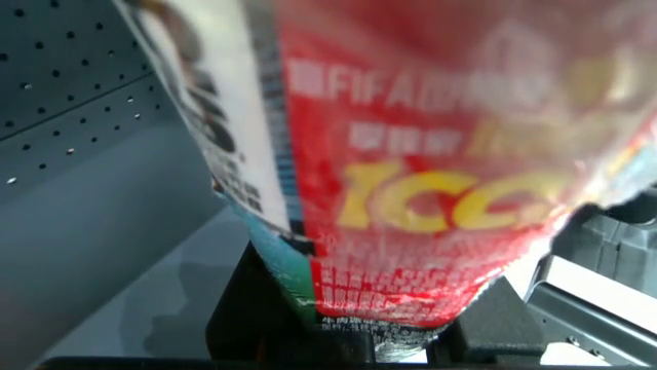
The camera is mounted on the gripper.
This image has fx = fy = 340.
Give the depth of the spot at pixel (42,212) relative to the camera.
approx. 29.4 cm
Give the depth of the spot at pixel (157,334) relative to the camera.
approx. 25.0 cm
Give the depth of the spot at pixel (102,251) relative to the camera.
approx. 28.3 cm
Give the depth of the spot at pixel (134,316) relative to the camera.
approx. 25.6 cm
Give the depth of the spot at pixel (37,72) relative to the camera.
approx. 28.1 cm
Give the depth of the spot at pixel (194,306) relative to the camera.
approx. 26.7 cm
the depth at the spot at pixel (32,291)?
approx. 25.5 cm
